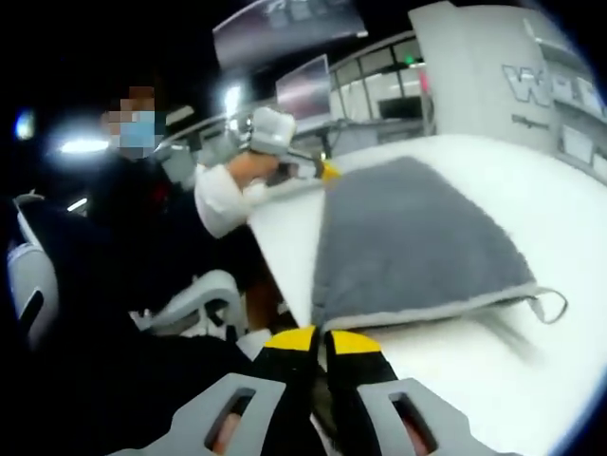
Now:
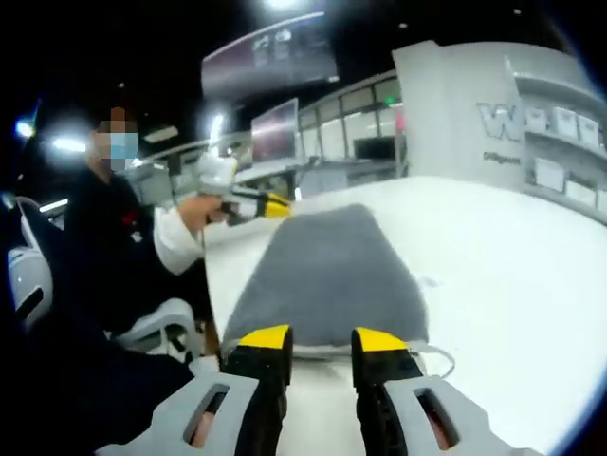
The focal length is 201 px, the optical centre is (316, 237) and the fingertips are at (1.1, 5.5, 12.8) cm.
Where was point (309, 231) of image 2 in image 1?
[369, 184]
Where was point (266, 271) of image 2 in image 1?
[338, 229]
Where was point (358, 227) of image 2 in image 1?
[419, 177]
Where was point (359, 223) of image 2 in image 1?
[419, 174]
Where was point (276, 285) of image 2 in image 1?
[357, 238]
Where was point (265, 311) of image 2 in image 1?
[351, 269]
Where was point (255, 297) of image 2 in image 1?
[336, 254]
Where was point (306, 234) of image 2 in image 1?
[367, 187]
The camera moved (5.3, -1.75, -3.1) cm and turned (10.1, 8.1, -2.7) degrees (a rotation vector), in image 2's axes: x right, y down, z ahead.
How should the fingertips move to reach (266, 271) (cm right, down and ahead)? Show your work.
Match in image 1: (338, 229)
Lens distortion: small
With the camera's turn undone = (338, 229) rotated by (-10.1, -8.1, 2.7) degrees = (309, 265)
Parallax in x = 309 - 266 = 43 px
Pixels from centre = 309 - 316 = -7 px
Depth = (focal length * move right - pixels from centre * move ahead) / parallax = (201 * 5.3 - (-7) * (-3.1)) / 43 = (1065.3 - 21.7) / 43 = 1043.6 / 43 = 24.3 cm
Right of the camera: about -6.3 cm
Down from the camera: about 4.3 cm
Offset = (right, down, depth) - fingertips = (-6.3, 4.3, 24.3) - (1.1, 5.5, 12.8) = (-7.4, -1.2, 11.5) cm
Would closing now pinch that exact spot? no
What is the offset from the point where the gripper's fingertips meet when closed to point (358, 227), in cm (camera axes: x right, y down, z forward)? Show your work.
Match in image 1: (419, 177)
Lens distortion: too large to triangulate
Depth by eye: about 32.8 cm
Right of the camera = (x - centre x) * depth / focal length = (358 - 316) * 32.8 / 201 = 6.9 cm
Down from the camera = (y - centre y) * depth / focal length = (227 - 237) * 32.8 / 201 = -1.6 cm
Offset = (right, down, depth) - fingertips = (6.9, -1.6, 32.8) - (1.1, 5.5, 12.8) = (5.8, -7.1, 20.0) cm
Would closing now pinch that exact spot? no
